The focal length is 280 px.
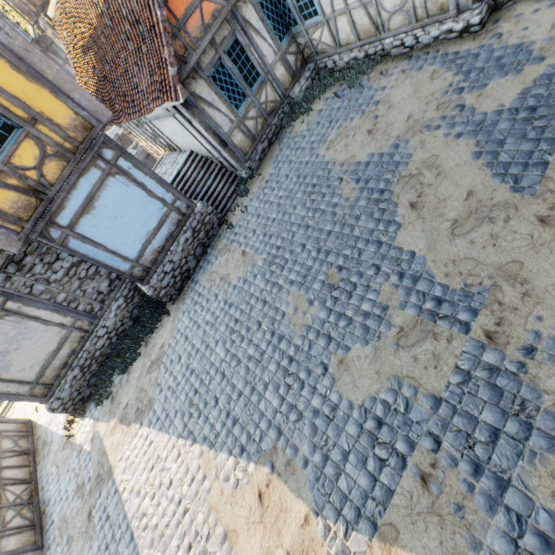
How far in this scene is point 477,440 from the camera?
12.0 feet

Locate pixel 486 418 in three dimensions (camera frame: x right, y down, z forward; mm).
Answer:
(2786, 1882, 3707)

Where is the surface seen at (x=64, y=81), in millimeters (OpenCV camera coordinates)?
(-4693, -4330, 6117)

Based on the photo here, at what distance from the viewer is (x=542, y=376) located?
357 centimetres

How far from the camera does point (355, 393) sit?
4777 millimetres

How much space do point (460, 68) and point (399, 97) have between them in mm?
1313

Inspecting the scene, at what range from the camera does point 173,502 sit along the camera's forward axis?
5.96 metres

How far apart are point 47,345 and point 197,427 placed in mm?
5896

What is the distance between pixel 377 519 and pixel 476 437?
70.6 inches

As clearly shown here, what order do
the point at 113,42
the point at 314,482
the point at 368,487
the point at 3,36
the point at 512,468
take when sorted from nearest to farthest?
the point at 512,468
the point at 368,487
the point at 314,482
the point at 3,36
the point at 113,42

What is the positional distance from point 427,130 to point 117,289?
33.1 ft

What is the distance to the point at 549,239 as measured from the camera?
4113 millimetres

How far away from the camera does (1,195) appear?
5984 millimetres

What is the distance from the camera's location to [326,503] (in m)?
4.35

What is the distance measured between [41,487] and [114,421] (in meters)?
3.95

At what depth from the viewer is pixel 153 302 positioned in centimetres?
989

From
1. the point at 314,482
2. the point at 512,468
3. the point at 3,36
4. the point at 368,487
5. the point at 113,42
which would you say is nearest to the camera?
the point at 512,468

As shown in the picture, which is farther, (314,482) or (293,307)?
(293,307)

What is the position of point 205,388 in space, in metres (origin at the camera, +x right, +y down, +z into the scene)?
(-1.75, 2.72, 6.78)

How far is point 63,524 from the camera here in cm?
771

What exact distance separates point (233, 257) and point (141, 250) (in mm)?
2685

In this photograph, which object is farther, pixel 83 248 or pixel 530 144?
pixel 83 248

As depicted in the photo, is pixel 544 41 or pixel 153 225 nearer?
pixel 544 41
